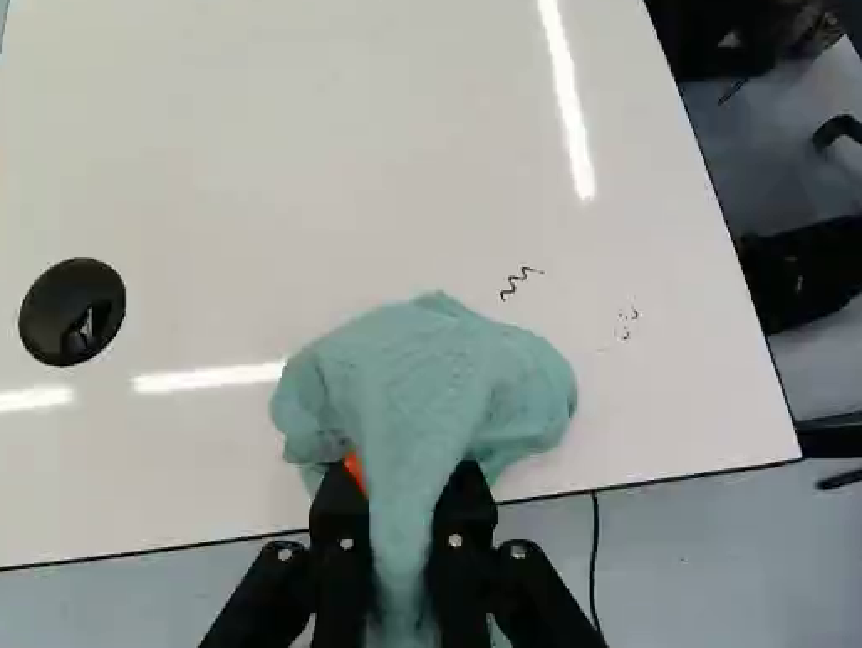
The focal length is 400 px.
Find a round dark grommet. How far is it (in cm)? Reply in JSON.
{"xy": [72, 313], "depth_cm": 29.8}
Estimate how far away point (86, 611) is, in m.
0.988
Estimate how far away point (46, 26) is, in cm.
35.8
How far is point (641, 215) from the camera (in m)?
0.300
